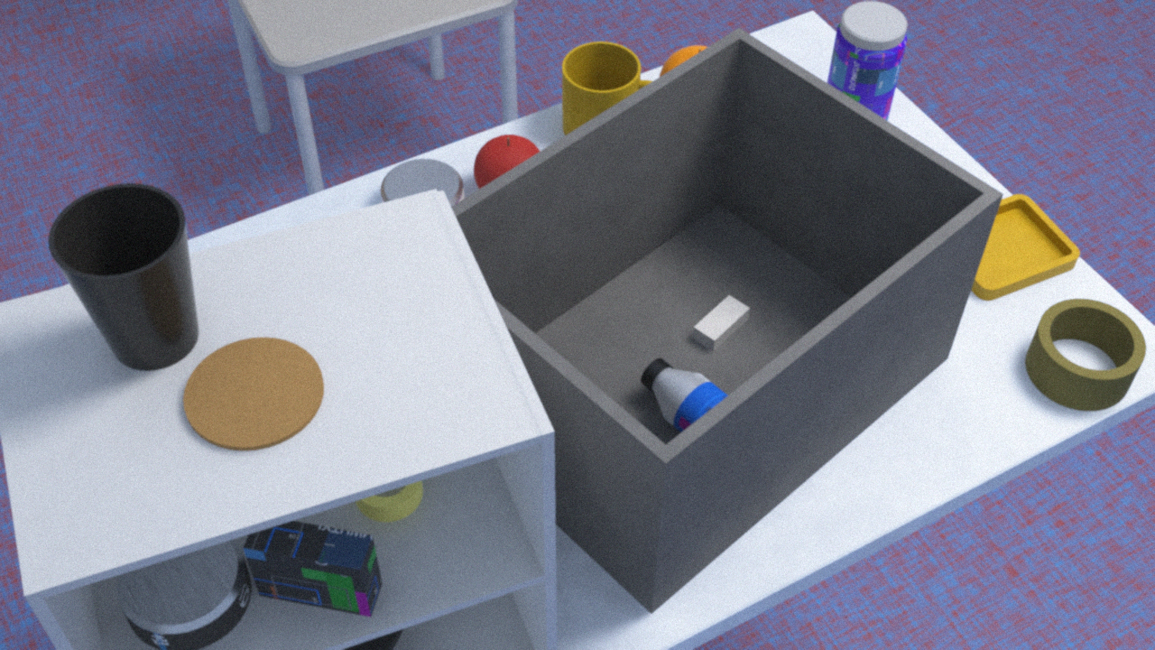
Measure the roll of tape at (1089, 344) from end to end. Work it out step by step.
True span ≈ 10.8 cm
Endpoints: (1059, 404), (1109, 305)
Span in pixels = √((1109 − 1059)² + (404 − 305)²) = 111 px
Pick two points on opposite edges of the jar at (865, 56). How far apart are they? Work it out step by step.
True span ≈ 7.2 cm
Endpoints: (833, 49), (900, 65)
Span in pixels = √((900 − 833)² + (65 − 49)²) = 69 px
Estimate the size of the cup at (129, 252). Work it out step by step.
True span ≈ 11.4 cm
Endpoints: (91, 191), (191, 349)
Span in pixels = √((191 − 91)² + (349 − 191)²) = 187 px
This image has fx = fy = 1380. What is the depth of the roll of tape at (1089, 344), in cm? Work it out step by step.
Distance from the camera = focal length × true span / span in pixels = 1380 × 10.8 / 111 = 134.3 cm
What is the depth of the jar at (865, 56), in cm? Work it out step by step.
Distance from the camera = focal length × true span / span in pixels = 1380 × 7.2 / 69 = 144.0 cm
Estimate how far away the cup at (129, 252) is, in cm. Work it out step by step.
Distance from the camera = focal length × true span / span in pixels = 1380 × 11.4 / 187 = 84.1 cm
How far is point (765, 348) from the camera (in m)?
1.32
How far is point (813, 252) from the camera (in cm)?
137.4
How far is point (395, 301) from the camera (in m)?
0.91
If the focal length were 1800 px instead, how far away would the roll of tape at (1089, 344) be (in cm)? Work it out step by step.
Distance from the camera = focal length × true span / span in pixels = 1800 × 10.8 / 111 = 175.1 cm
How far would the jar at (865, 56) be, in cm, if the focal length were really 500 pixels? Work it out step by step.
Distance from the camera = focal length × true span / span in pixels = 500 × 7.2 / 69 = 52.2 cm
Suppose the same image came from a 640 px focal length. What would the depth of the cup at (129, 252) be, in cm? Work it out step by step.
Distance from the camera = focal length × true span / span in pixels = 640 × 11.4 / 187 = 39.0 cm
